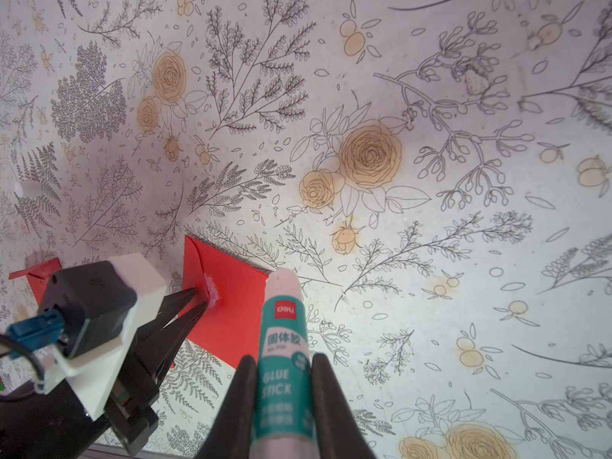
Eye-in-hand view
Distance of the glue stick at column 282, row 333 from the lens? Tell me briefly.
Roughly 9.1 centimeters.
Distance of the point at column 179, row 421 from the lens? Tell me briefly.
Roughly 31.2 centimeters.
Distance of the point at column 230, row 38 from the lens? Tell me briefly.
Roughly 19.0 centimeters.
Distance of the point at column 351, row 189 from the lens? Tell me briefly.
Roughly 18.5 centimeters.
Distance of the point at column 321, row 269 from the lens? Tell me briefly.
Roughly 20.5 centimeters.
